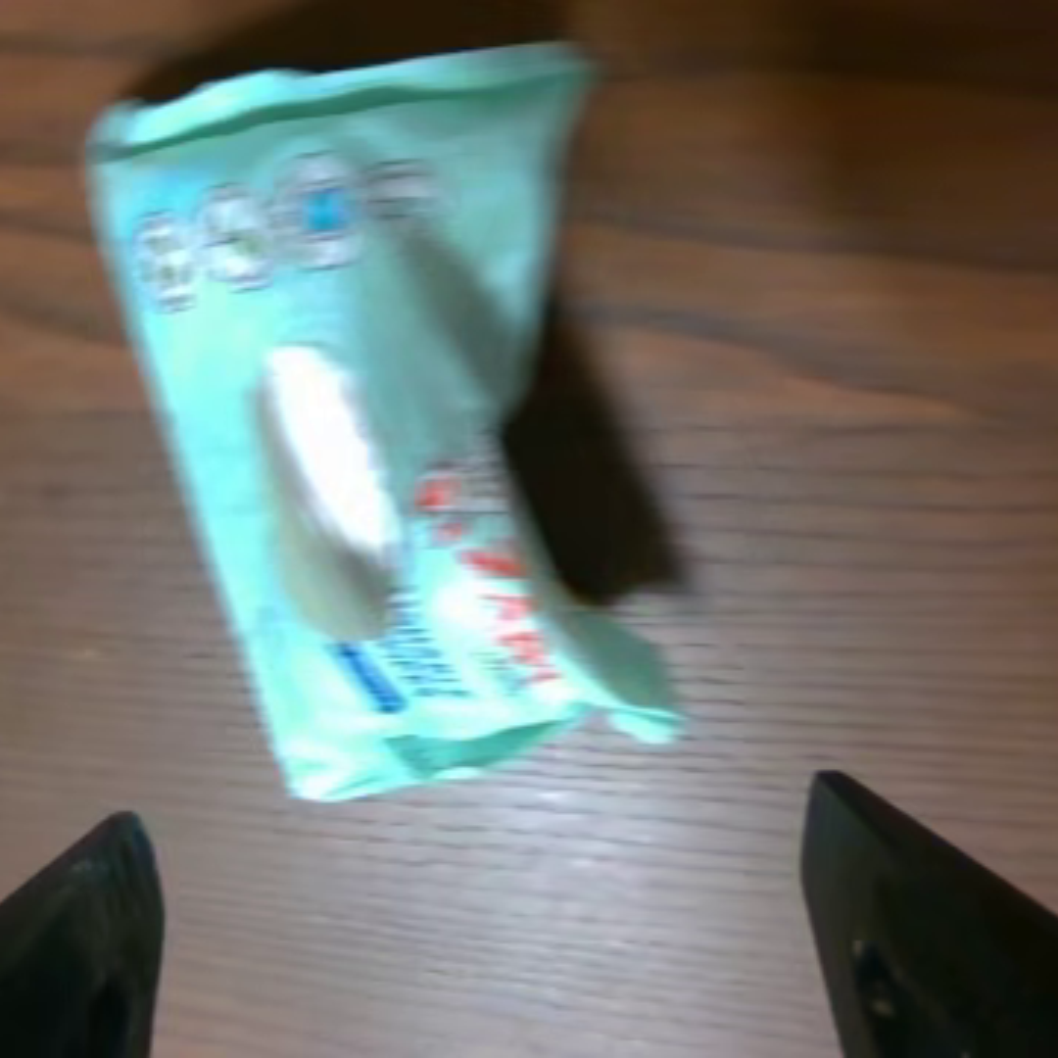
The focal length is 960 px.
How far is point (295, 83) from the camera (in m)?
0.129
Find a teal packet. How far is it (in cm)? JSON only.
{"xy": [321, 204], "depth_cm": 12.3}
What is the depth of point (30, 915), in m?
0.071
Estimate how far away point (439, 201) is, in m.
0.122
